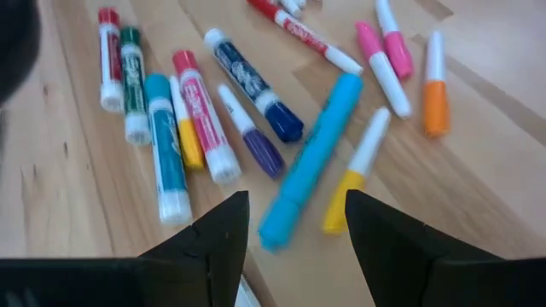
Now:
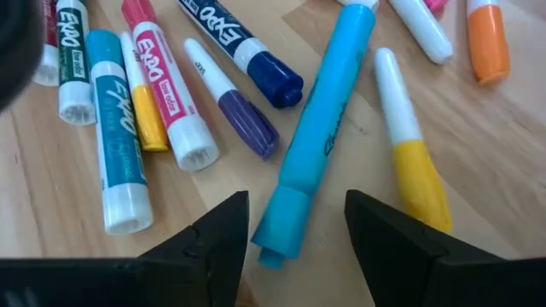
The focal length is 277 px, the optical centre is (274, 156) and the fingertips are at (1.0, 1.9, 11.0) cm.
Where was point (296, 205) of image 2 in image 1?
[292, 212]
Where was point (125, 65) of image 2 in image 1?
[173, 100]
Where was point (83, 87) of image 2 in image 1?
[143, 116]
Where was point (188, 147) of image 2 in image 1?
[221, 167]
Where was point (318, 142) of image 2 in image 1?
[311, 170]
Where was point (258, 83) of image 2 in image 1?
[271, 124]
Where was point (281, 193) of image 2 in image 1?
[281, 203]
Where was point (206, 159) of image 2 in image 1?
[232, 177]
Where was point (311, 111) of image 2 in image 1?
[310, 148]
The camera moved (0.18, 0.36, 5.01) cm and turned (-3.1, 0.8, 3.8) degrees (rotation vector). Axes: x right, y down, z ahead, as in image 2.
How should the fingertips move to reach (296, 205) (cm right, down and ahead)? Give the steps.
Same point in image 1: (292, 212)
Lens distortion: small
With the camera's turn undone = (292, 212) rotated by (3.1, -0.8, -3.8) degrees = (291, 195)
Disparity in y = 195 - 205 = -10 px
Pixels from centre = 195 - 156 = 39 px
Depth = (focal length × move down - pixels from centre × move ahead) / disparity = (277 × 0.36 - 39 × 5.01) / (-10) = (99.72 - 195.39) / (-10) = -95.67 / (-10) = 9.6 cm
Right of the camera = (x - centre x) × depth / focal length = (296 - 274) × 9.6 / 277 = 0.8 cm
Down from the camera = (y - centre y) × depth / focal length = (205 - 156) × 9.6 / 277 = 1.7 cm
Offset = (right, down, depth) - fingertips = (0.8, 1.7, 9.6) - (1.0, 1.9, 11.0) = (-0.2, -0.2, -1.4) cm
If I closed now, would that point be between the fingertips? yes
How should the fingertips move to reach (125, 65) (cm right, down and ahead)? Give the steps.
Same point in image 1: (173, 100)
Lens distortion: small
With the camera's turn undone = (173, 100) rotated by (3.1, -0.8, -3.8) degrees = (163, 91)
Disparity in x = 163 - 125 = 38 px
Pixels from centre = 163 - 274 = -111 px
Depth = (focal length × move right - pixels from centre × move ahead) / disparity = (277 × 0.18 - (-111) × 5.01) / 38 = (49.86 - (-556.11)) / 38 = 605.97 / 38 = 15.9 cm
Right of the camera = (x - centre x) × depth / focal length = (125 - 274) × 15.9 / 277 = -8.6 cm
Down from the camera = (y - centre y) × depth / focal length = (65 - 156) × 15.9 / 277 = -5.2 cm
Offset = (right, down, depth) - fingertips = (-8.6, -5.2, 15.9) - (1.0, 1.9, 11.0) = (-9.6, -7.1, 4.9) cm
If I closed now, would that point be between the fingertips? no
